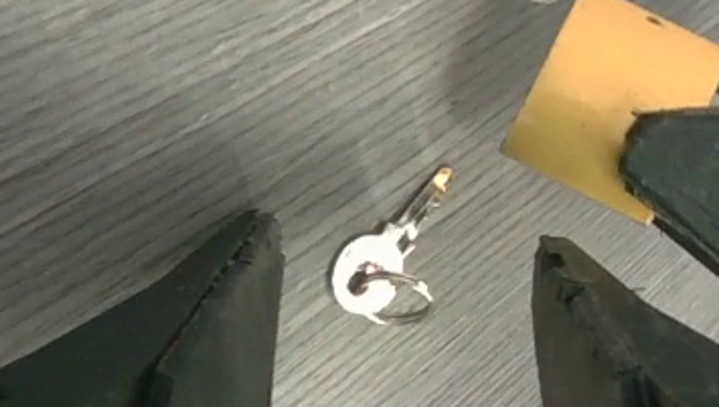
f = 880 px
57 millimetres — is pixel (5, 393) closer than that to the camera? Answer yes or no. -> No
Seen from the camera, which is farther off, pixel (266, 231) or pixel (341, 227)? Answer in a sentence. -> Between pixel (266, 231) and pixel (341, 227), the greater distance from the camera belongs to pixel (341, 227).
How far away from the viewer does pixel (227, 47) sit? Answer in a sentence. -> From the lens, pixel (227, 47) is about 136 millimetres away.
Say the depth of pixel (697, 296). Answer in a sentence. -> Pixel (697, 296) has a depth from the camera of 257 millimetres.
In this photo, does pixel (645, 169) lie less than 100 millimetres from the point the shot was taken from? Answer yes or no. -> No
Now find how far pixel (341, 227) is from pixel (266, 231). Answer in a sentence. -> The 3D distance between pixel (266, 231) and pixel (341, 227) comes to 27 millimetres.
